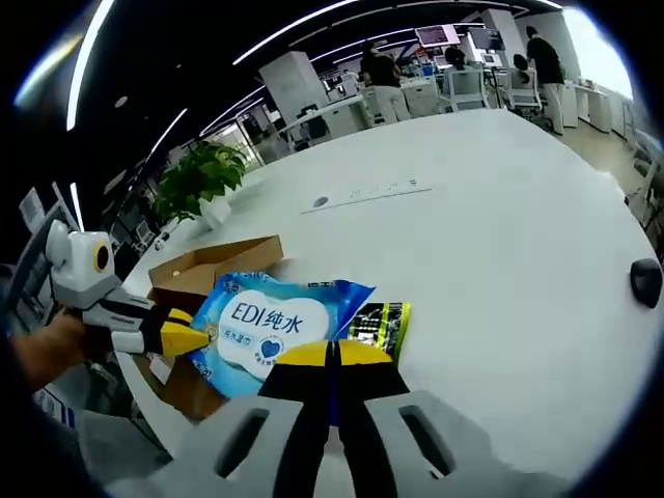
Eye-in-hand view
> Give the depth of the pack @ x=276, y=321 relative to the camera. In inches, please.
6.2 inches.
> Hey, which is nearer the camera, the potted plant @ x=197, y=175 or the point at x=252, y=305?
The point at x=252, y=305.
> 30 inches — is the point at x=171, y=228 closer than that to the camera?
No.
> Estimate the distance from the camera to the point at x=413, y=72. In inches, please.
142.2 inches.
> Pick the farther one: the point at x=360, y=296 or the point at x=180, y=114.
The point at x=180, y=114.
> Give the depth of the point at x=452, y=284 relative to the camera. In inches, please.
8.6 inches.
